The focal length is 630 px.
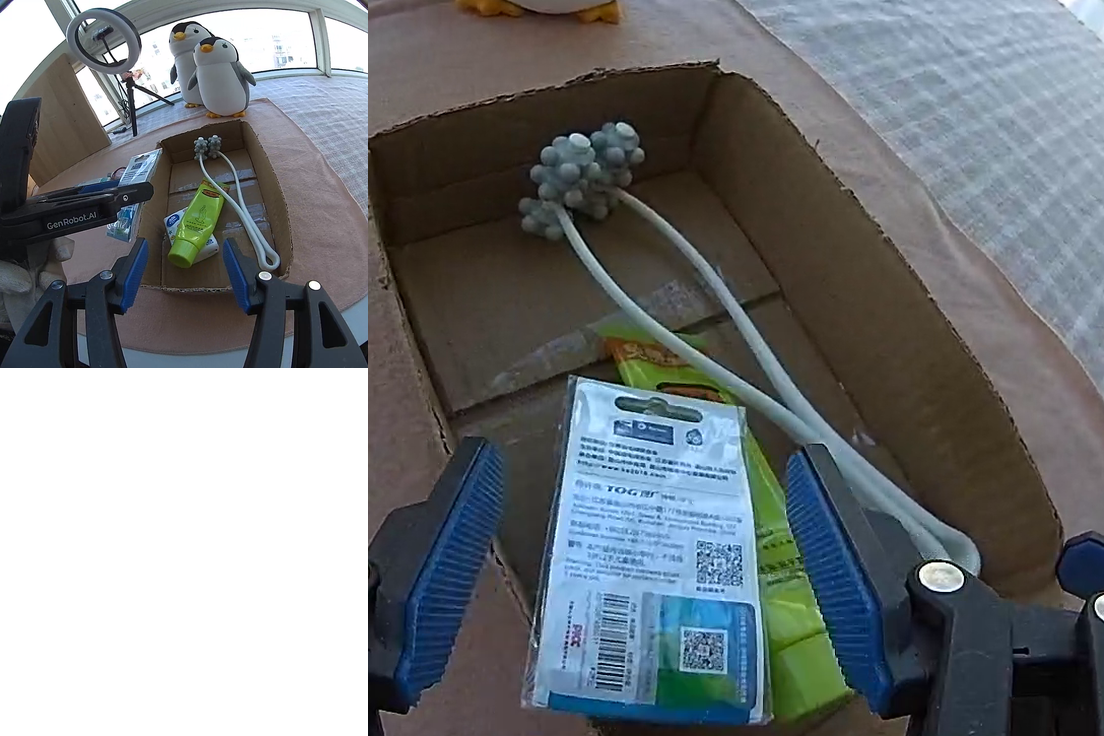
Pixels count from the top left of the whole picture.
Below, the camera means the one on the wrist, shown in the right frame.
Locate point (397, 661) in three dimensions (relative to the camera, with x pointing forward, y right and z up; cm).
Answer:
(6.5, -4.1, -3.9)

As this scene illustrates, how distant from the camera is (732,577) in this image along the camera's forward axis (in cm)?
16.1

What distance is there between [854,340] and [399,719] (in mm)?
227

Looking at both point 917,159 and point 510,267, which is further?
point 917,159

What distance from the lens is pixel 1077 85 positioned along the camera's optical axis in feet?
1.912

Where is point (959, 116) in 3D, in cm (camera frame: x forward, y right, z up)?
(43.7, 18.0, 18.7)

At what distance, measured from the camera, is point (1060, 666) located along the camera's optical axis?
0.074 meters

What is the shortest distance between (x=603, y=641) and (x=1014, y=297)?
1.010 ft

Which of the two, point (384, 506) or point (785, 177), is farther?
point (785, 177)

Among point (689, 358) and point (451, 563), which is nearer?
point (451, 563)

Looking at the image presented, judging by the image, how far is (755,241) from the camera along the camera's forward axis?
28.7 cm

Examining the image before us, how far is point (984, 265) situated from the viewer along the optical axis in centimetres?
35.3

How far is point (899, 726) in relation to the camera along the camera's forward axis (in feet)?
0.578

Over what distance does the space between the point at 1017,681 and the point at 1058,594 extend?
15.2 cm

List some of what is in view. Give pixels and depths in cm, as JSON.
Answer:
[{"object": "cardboard box", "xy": [917, 299], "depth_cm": 23.3}, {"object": "printed packet", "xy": [654, 555], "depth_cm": 15.9}]

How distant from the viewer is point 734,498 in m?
0.180

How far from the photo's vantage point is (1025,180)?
428 millimetres

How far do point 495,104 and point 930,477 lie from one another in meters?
0.227
